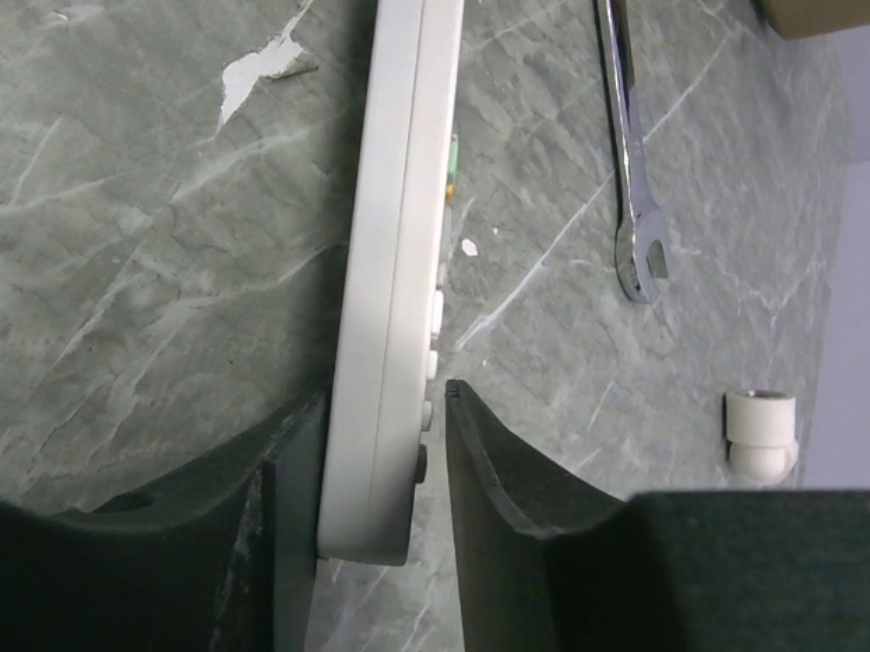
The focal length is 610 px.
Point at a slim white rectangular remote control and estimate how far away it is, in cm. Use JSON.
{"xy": [380, 411], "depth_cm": 12.8}
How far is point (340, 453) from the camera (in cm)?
12.6
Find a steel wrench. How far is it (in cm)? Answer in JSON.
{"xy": [644, 239], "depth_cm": 27.1}
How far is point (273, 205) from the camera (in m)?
0.142
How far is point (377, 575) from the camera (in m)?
0.167
